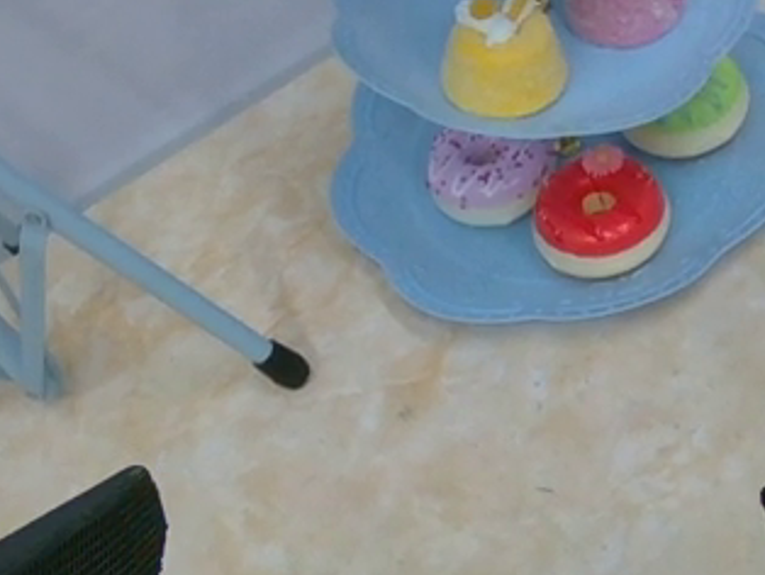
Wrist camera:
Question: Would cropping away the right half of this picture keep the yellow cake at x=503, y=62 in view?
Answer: No

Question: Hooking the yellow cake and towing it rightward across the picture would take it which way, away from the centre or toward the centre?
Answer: Away from the centre

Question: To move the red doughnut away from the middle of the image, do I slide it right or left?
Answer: Right

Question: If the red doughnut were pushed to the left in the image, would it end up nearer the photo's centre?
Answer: Yes

